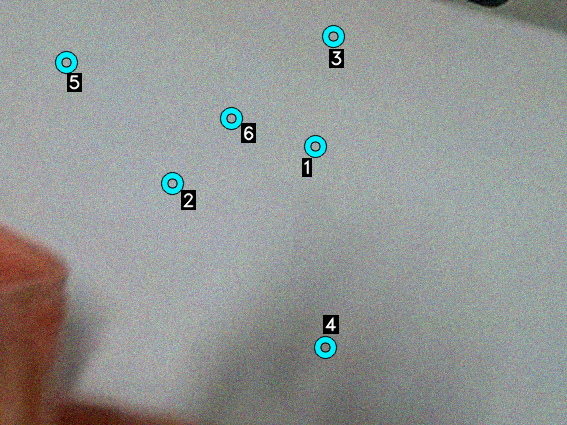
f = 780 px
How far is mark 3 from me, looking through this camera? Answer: 573 mm
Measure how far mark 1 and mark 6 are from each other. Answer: 51 mm
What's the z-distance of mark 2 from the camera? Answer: 382 mm
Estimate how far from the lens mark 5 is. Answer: 464 mm
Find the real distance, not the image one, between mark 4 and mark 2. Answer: 118 mm
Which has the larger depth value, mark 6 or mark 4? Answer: Mark 6
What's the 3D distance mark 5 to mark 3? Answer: 205 mm
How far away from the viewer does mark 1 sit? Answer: 435 mm
